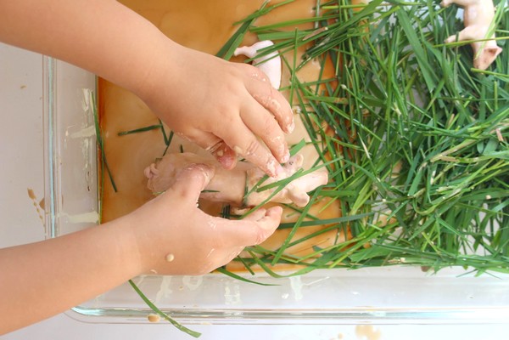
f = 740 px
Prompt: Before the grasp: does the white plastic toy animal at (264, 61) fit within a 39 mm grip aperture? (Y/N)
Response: Y

